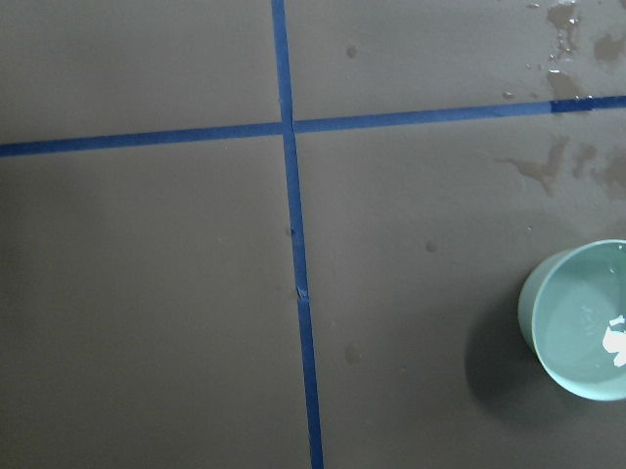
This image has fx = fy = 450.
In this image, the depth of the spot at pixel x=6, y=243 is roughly 349 mm.
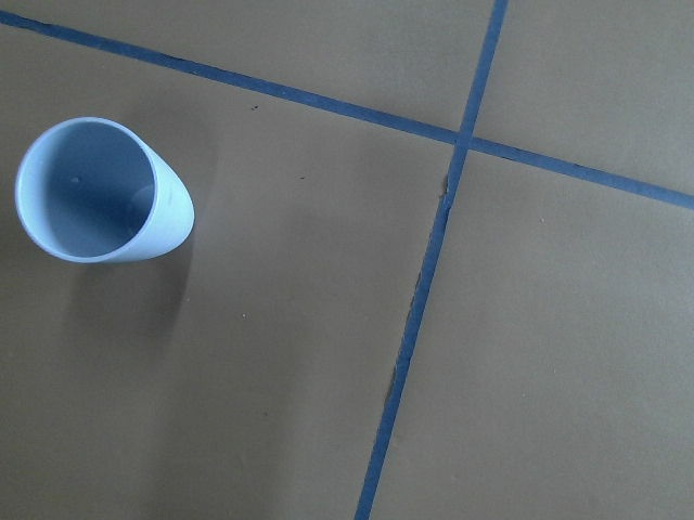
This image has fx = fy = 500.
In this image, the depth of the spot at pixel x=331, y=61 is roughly 381 mm.
